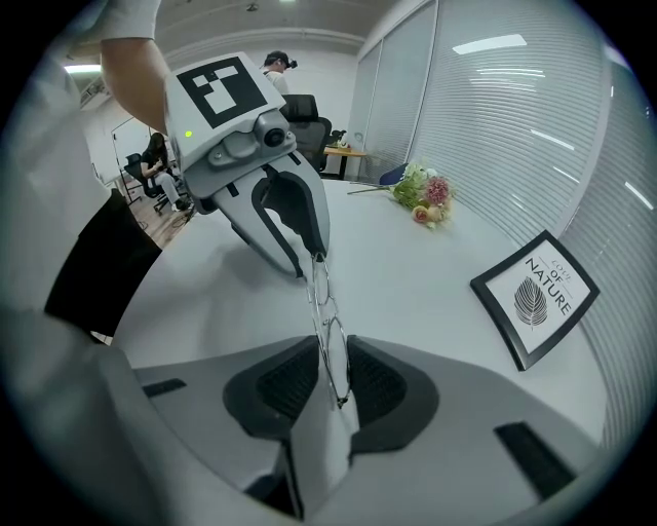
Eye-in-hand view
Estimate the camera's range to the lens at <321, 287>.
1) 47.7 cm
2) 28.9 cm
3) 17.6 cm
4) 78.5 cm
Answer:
3
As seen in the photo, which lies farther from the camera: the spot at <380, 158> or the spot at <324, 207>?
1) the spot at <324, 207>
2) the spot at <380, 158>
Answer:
2
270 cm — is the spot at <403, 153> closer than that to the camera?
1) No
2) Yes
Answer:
2
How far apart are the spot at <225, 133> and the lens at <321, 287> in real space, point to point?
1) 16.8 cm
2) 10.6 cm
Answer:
1
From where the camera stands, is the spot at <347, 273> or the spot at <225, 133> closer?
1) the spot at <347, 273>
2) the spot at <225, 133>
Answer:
2
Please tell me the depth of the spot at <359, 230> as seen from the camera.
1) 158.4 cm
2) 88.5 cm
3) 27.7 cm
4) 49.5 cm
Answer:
3
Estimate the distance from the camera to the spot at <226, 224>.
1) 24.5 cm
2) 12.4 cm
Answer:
1
